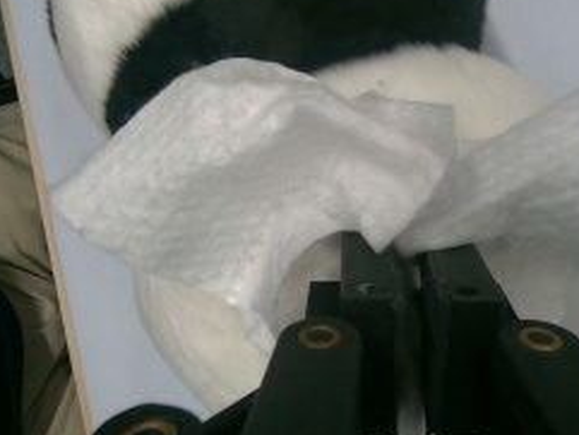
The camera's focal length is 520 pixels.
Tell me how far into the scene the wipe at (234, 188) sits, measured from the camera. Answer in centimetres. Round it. ~9 centimetres
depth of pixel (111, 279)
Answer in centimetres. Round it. ~24 centimetres
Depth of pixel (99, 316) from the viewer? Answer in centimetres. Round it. ~24 centimetres
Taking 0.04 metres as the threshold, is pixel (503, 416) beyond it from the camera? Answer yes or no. Yes
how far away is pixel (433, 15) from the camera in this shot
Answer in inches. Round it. ~5 inches
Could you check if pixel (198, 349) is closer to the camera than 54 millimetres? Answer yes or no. No
